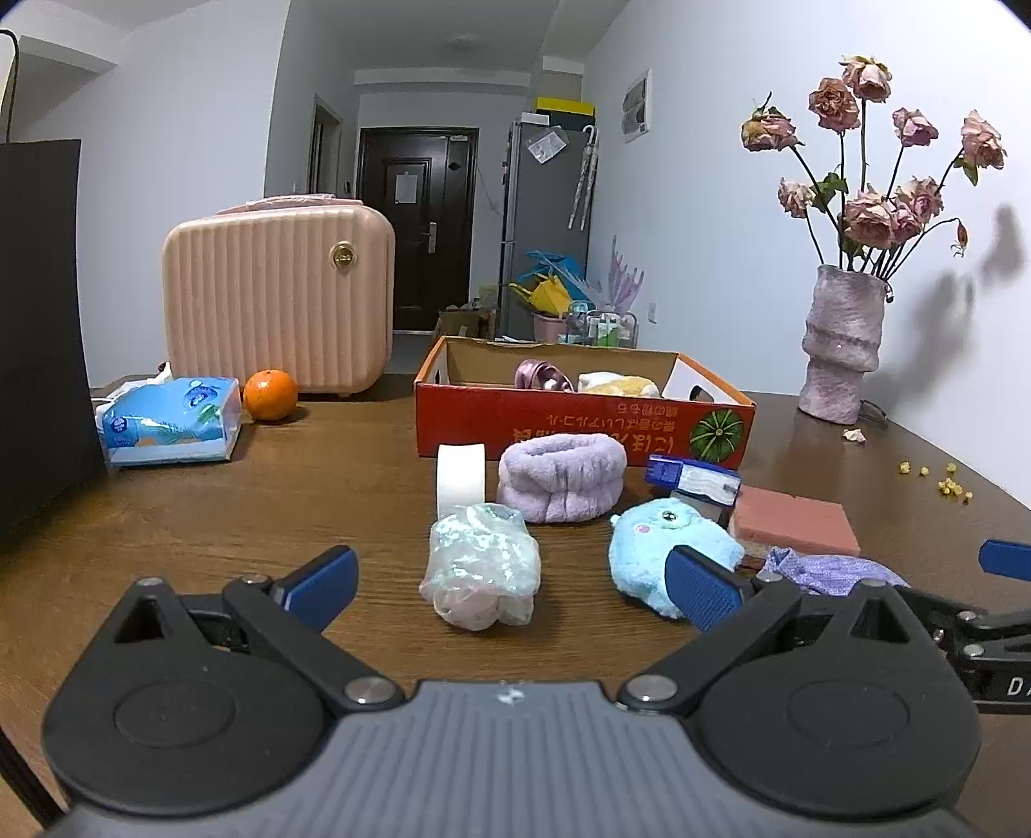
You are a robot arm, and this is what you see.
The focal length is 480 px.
**Question:** Using the camera axes x right, y up, z backward, what are the x, y, z coordinates of the pink sponge in centimeters?
**Answer:** [20.6, -6.4, -30.4]

**Question:** Tell me the coordinates of the blue plush toy in the camera's frame of reference, where the axes are x right, y up, z backward, in centimeters.
**Answer:** [7.7, -7.0, -26.3]

**Question:** quick one: x, y, z of the lilac fluffy headband from the camera in centimeters? axes x right, y up, z backward.
**Answer:** [3.3, -3.7, -33.7]

**Question:** in camera coordinates (x right, y up, z backward), what is the position of the tissue pack? use centimeters.
**Answer:** [-31.1, 1.1, -35.9]

**Question:** What translation vector, in centimeters, points from the camera to the white tape roll? Axes: x right, y up, z backward.
**Answer:** [-3.4, -2.7, -30.2]

**Question:** I need the 3D location of the purple scrunchie in the camera's coordinate frame (x right, y up, z backward). What is it in centimeters?
**Answer:** [3.2, 5.6, -48.2]

